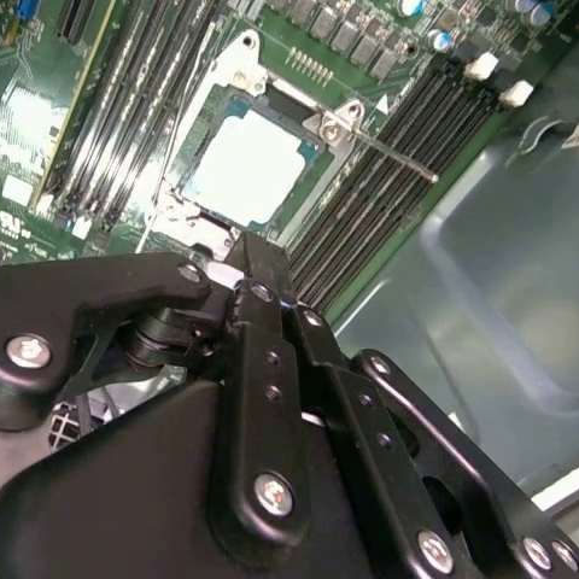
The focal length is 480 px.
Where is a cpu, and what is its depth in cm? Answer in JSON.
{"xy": [247, 167], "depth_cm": 22.5}
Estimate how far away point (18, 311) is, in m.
0.078
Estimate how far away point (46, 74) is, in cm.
21.3
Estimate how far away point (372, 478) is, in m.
0.077
